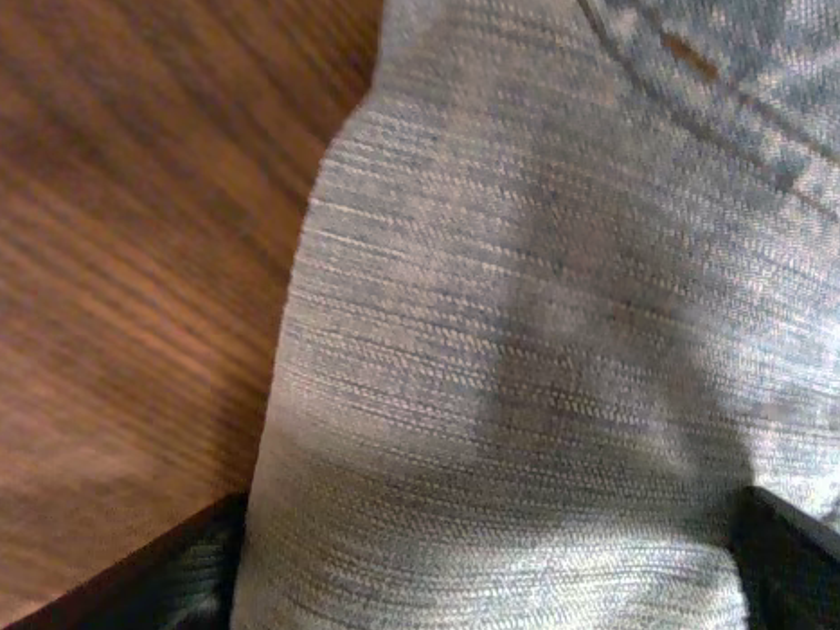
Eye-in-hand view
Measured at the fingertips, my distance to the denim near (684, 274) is 2 in.
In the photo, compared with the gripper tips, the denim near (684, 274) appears higher.
